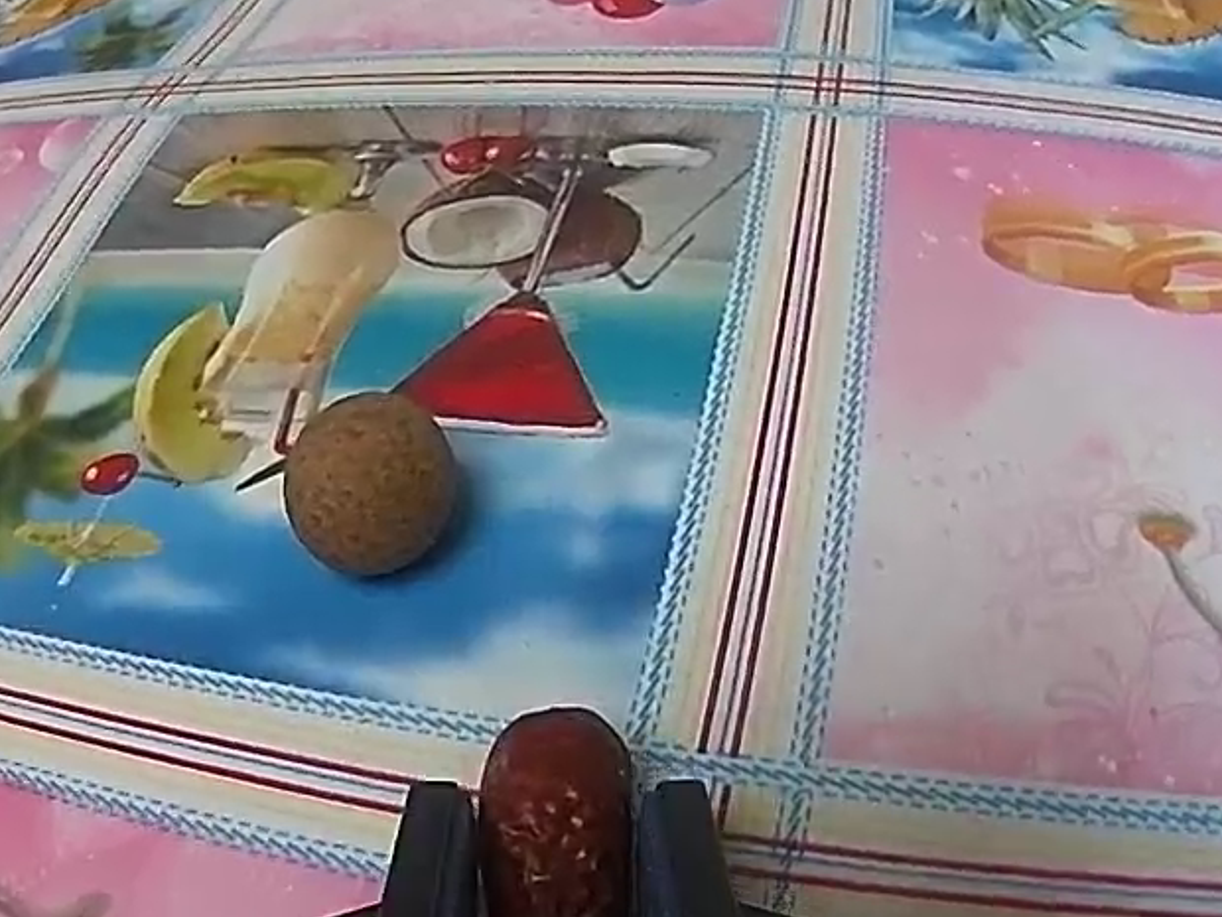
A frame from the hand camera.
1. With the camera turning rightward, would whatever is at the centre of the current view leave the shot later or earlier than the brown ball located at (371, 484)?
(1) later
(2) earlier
1
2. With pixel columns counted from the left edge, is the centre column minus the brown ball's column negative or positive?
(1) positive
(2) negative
1
